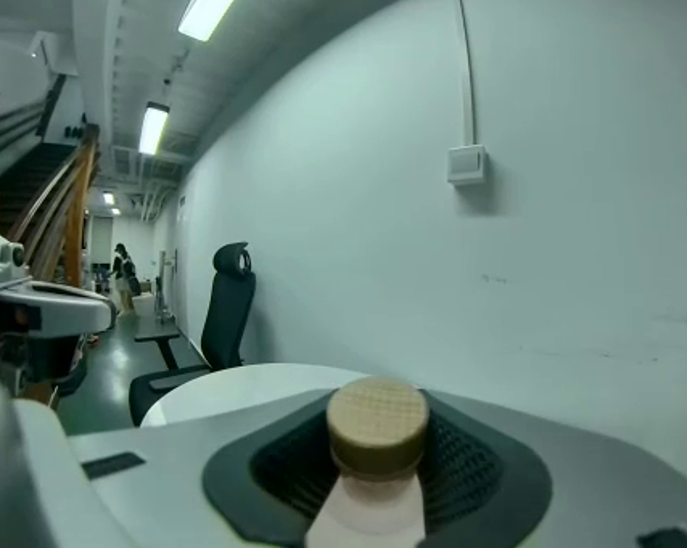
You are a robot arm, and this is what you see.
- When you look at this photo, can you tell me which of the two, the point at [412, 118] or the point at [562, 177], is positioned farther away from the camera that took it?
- I think the point at [412, 118].
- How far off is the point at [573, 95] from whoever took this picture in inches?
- The camera is 12.5 in from the point at [573, 95].
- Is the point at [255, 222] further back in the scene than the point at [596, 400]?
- Yes.
